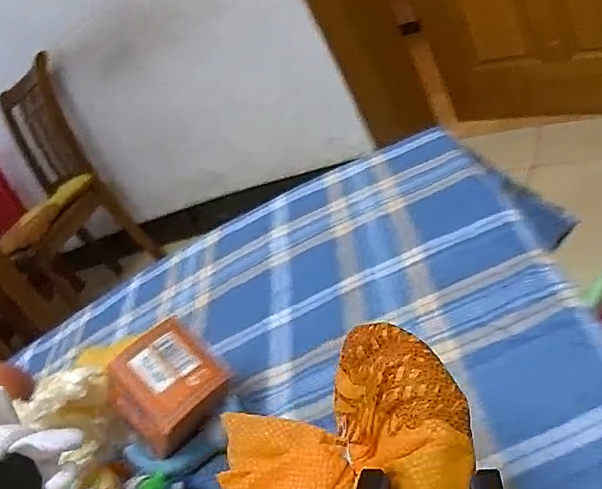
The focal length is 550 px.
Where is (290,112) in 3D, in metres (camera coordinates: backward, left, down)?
(-1.561, 0.042, -0.379)

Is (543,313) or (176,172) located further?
(176,172)

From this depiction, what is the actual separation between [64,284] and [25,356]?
1313 mm

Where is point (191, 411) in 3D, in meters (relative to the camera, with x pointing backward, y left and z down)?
(-0.237, 0.051, 0.072)

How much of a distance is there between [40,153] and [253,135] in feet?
3.095

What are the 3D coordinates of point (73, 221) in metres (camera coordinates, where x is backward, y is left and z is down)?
(-1.757, 0.775, -0.102)

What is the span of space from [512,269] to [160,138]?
170.3cm

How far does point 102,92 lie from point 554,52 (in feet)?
4.670

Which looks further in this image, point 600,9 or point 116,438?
point 600,9

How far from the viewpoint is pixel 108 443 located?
0.883 ft

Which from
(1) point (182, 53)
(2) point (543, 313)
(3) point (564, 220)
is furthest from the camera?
(1) point (182, 53)

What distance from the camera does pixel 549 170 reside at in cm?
130.6

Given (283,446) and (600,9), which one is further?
(600,9)

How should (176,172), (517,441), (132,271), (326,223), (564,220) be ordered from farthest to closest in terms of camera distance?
(132,271) > (176,172) > (564,220) > (326,223) > (517,441)

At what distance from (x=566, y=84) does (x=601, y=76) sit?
11.1 cm

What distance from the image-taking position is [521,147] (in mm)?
1456

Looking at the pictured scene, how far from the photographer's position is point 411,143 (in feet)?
1.457

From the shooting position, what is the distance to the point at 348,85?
141.7 cm

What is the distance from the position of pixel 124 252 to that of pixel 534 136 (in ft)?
5.450

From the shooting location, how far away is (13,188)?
7.274 ft

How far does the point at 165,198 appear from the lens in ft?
6.555

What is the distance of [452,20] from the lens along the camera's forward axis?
4.988 ft

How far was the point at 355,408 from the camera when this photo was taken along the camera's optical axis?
0.131 m
